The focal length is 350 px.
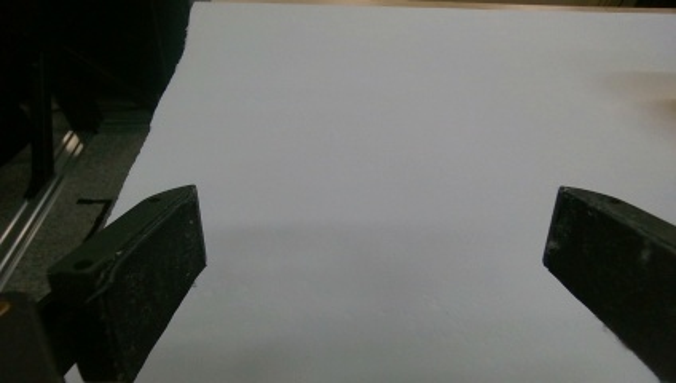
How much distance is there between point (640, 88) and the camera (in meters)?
0.311

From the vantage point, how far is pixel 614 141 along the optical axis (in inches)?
9.67

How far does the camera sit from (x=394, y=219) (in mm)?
180

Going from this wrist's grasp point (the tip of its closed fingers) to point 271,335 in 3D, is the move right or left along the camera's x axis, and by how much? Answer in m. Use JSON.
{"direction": "left", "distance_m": 0.036}

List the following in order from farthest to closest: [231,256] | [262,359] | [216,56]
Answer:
[216,56] > [231,256] > [262,359]

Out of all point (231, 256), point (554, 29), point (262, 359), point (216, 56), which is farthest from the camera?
point (554, 29)

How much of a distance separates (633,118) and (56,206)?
142.4 cm

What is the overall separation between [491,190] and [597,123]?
0.135 meters

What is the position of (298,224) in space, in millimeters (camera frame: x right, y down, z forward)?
(-19, 17, 174)

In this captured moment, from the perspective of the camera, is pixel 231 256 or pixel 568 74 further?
pixel 568 74

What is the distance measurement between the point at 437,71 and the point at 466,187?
0.500ft

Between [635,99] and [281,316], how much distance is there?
1.131ft

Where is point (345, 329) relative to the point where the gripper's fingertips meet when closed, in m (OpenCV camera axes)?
(-0.007, 0.049, 0.025)

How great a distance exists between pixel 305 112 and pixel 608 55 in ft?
1.145

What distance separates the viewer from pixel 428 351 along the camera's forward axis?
13.3 cm

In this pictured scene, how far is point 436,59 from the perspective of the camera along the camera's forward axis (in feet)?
1.073

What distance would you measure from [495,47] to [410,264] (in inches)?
12.01

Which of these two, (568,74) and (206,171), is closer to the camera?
(206,171)

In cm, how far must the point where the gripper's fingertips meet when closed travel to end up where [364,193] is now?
8.0

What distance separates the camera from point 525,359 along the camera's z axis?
13.3cm

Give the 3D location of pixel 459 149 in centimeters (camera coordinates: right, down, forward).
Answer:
(8.2, -2.7, 22.7)

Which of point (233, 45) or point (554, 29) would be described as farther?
point (554, 29)

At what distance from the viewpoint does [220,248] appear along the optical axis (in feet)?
0.528

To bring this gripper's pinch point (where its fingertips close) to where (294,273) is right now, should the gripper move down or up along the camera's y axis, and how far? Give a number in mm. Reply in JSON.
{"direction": "down", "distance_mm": 30}

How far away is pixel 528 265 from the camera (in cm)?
16.4

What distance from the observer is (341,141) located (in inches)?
8.86

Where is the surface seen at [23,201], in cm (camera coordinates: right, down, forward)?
(-97.4, 3.4, 106.4)
